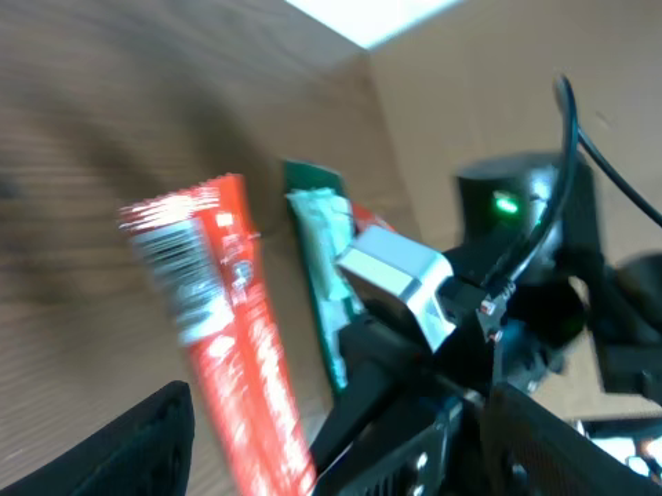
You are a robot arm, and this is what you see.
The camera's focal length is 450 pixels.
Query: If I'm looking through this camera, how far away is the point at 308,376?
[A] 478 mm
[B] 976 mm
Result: [A] 478 mm
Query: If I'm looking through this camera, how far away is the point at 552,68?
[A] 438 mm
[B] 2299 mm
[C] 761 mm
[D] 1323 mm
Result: [C] 761 mm
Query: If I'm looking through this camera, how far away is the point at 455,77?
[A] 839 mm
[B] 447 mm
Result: [A] 839 mm
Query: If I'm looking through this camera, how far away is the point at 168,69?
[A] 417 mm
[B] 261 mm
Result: [A] 417 mm
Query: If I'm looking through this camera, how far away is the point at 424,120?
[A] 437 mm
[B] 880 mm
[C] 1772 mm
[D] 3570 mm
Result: [B] 880 mm
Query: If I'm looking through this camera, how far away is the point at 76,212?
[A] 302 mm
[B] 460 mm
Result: [A] 302 mm
